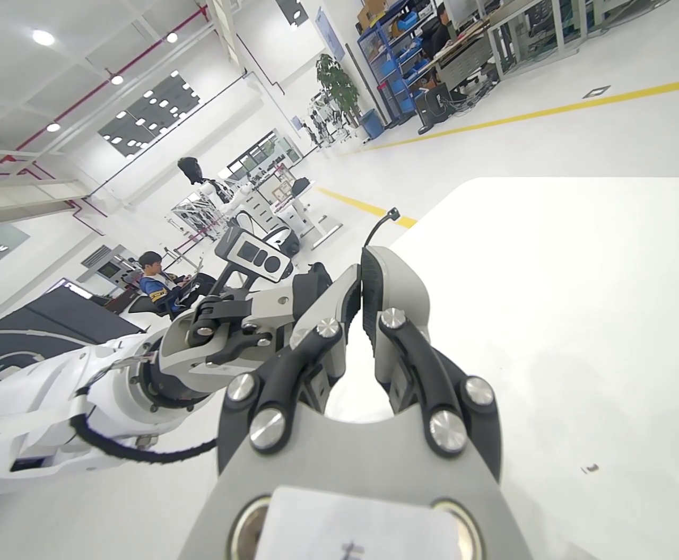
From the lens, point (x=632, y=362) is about 0.2 m away.
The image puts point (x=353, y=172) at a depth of 4.2 m.
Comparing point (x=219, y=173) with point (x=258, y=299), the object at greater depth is point (x=219, y=173).
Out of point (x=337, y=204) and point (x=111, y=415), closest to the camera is point (x=111, y=415).
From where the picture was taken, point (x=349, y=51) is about 4.0 m away.
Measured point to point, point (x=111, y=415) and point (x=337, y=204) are 3.5 m apart.
